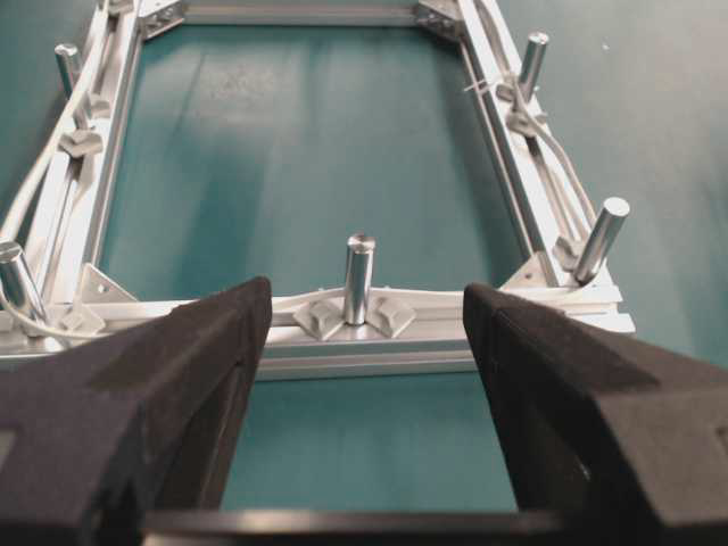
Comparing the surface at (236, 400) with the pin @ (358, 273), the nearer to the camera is the surface at (236, 400).
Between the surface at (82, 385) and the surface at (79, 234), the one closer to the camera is the surface at (82, 385).
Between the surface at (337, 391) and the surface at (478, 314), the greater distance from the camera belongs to the surface at (337, 391).
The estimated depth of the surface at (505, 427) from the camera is 13.9 centimeters.
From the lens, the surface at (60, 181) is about 40.9 centimeters away.
